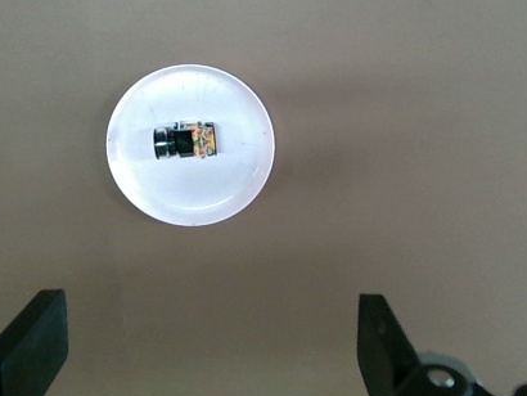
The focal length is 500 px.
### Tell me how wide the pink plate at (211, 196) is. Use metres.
approx. 0.188 m

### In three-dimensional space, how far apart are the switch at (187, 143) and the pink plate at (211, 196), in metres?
approx. 0.082 m

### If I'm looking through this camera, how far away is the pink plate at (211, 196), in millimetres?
approx. 584 mm

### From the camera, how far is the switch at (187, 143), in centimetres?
approx. 53.8 cm

